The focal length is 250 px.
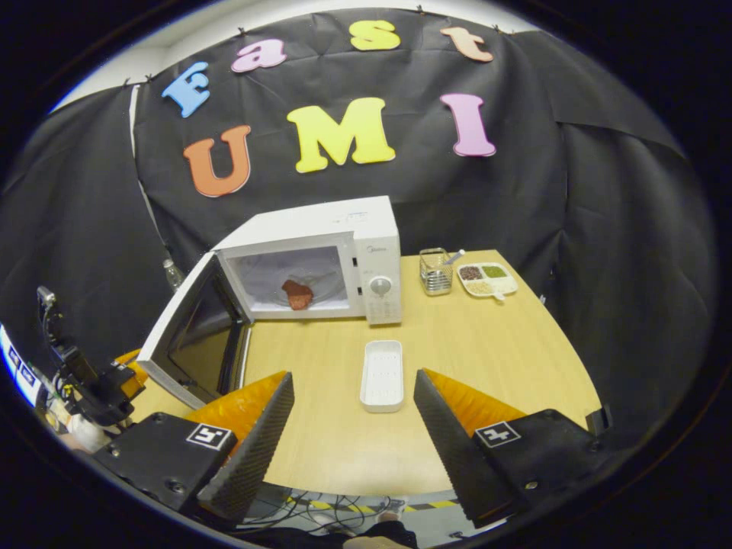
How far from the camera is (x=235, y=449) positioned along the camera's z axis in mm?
59

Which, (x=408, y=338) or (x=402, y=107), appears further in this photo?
(x=402, y=107)

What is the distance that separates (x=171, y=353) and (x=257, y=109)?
3.225 ft

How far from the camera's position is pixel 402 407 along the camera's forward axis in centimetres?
36.3

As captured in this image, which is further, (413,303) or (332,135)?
(332,135)

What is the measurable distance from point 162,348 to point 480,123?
1.162 meters

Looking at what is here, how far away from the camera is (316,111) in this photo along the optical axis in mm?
712

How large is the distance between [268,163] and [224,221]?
34.2cm

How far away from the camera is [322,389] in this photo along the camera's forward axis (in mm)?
416

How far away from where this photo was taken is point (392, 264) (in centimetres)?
46.5

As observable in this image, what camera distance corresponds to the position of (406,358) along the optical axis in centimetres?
46.5

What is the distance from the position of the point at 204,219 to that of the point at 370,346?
94.4 cm

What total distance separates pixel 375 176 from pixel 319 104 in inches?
15.92

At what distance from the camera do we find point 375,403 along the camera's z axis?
367 millimetres

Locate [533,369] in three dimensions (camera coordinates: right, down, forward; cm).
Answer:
(34.3, 21.1, 37.0)

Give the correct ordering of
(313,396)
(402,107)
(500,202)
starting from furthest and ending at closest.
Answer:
(500,202), (402,107), (313,396)

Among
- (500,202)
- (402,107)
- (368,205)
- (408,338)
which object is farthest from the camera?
(500,202)

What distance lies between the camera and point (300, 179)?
85.8 cm

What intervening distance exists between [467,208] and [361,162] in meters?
0.452

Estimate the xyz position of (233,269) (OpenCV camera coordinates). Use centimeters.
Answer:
(-32.4, -1.6, 53.8)

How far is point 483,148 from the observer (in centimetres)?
73.5

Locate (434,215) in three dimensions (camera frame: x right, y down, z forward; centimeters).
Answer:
(26.8, -26.1, 90.3)

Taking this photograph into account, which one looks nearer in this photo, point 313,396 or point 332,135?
point 313,396
